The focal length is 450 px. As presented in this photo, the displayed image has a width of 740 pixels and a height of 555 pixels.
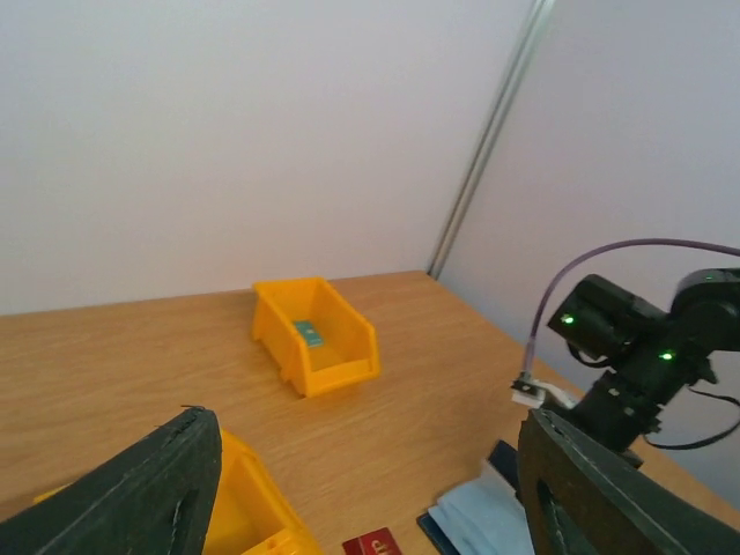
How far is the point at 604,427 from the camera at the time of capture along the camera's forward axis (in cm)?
40.6

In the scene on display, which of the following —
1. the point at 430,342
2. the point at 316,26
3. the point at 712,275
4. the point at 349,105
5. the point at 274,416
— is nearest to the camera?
the point at 712,275

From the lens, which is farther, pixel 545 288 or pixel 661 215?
pixel 545 288

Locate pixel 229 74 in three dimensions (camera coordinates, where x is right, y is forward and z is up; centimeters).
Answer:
(-17.0, 56.0, 24.8)

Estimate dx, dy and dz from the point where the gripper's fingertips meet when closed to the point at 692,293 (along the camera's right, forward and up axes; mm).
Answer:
(268, 275, 18)

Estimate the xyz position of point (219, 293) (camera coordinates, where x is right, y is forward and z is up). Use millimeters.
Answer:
(-235, 722, -30)

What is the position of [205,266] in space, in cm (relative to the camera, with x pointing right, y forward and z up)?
(-24.6, 69.1, 1.2)

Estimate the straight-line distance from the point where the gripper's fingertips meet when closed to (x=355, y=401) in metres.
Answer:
0.521

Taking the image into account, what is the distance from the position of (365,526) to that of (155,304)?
1.381ft

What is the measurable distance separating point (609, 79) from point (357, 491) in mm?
750

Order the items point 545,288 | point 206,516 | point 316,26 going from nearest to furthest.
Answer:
point 206,516
point 316,26
point 545,288

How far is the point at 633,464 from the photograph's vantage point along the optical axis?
1.382 feet

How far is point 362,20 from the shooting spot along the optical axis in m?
0.630

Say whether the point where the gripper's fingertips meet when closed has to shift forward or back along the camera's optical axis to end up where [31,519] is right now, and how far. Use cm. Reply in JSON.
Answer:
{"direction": "back", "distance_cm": 4.1}

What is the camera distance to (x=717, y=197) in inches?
26.02

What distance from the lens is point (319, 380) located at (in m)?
0.556

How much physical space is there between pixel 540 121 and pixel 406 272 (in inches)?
15.85

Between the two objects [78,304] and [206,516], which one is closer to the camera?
[206,516]

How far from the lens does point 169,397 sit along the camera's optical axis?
515 millimetres

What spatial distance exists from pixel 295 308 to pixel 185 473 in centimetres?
62.0

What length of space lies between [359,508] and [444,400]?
233 millimetres

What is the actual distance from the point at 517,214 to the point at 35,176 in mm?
780

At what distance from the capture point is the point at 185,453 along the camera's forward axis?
7.8 cm

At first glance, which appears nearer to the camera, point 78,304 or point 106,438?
point 106,438

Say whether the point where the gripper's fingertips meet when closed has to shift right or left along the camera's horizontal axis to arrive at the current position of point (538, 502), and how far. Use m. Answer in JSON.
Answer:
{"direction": "right", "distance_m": 0.032}

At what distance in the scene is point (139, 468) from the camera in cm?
6.6

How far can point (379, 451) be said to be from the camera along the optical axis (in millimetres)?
536
